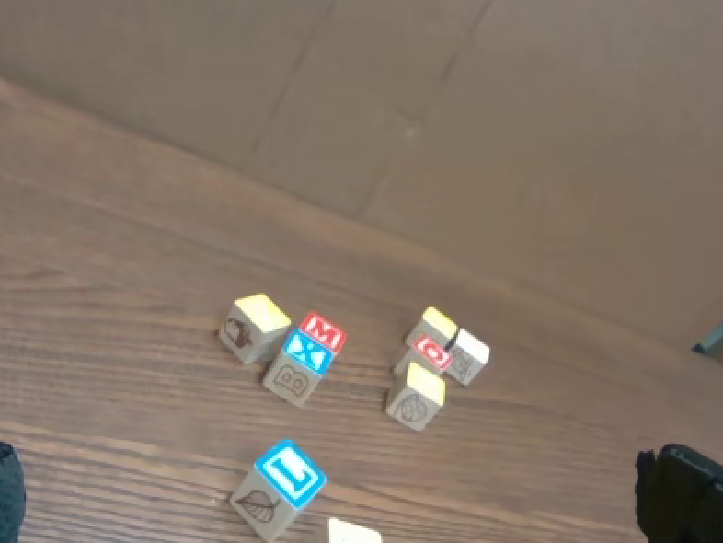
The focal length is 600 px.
The distance from the camera to the red-edged block at pixel (319,328) is 15.9 in.
